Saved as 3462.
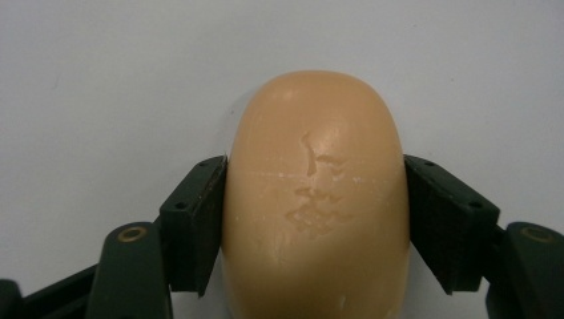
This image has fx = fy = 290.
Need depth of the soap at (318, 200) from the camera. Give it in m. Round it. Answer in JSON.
{"value_m": 0.07}
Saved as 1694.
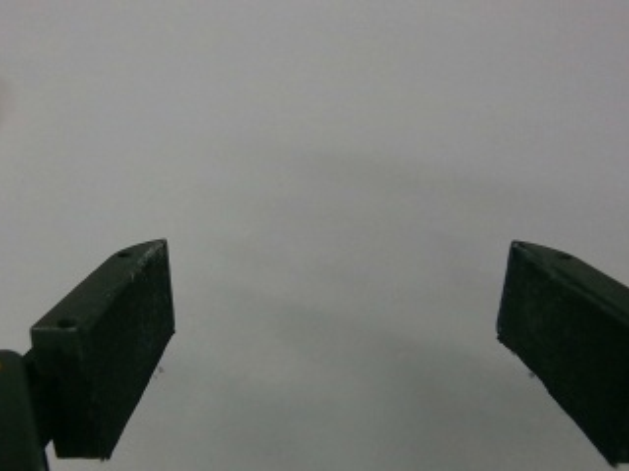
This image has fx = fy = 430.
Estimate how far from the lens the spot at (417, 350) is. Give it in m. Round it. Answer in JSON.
{"value_m": 0.13}
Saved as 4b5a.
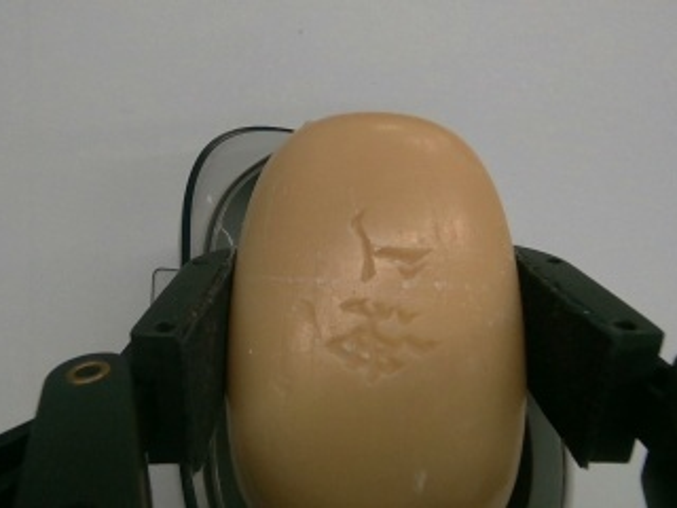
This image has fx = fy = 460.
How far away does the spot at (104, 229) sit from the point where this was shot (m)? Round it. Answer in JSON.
{"value_m": 0.17}
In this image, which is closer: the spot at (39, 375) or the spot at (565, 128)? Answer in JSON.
{"value": "spot at (39, 375)"}
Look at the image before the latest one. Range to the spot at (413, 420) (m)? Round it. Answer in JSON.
{"value_m": 0.12}
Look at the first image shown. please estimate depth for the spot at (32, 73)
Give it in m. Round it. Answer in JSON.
{"value_m": 0.13}
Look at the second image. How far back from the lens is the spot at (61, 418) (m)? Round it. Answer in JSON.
{"value_m": 0.06}
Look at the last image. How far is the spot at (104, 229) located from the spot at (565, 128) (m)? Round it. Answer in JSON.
{"value_m": 0.21}
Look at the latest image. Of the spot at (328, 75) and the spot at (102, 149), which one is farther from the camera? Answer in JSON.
{"value": "spot at (328, 75)"}
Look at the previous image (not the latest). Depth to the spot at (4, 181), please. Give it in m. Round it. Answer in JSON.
{"value_m": 0.17}
